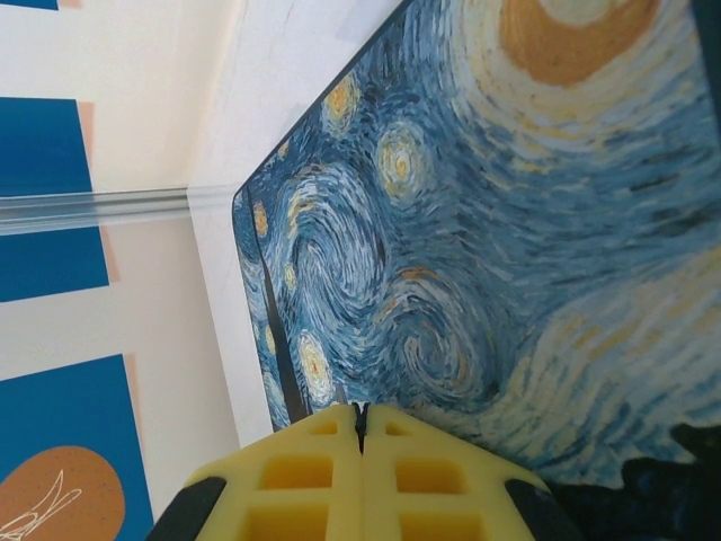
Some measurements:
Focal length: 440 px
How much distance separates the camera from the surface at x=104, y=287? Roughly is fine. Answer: Depth: 0.67 m.
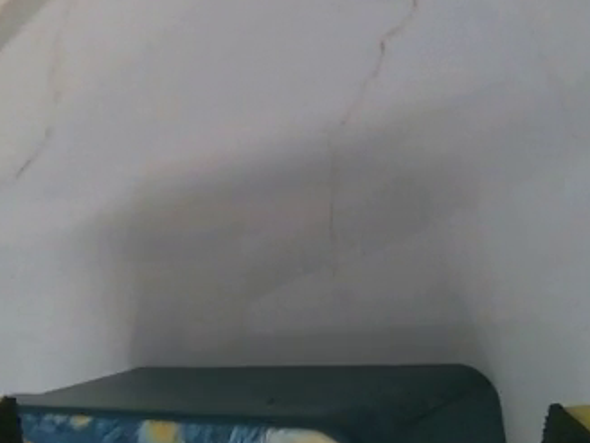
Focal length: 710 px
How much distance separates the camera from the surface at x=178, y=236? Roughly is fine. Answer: Depth: 0.29 m.
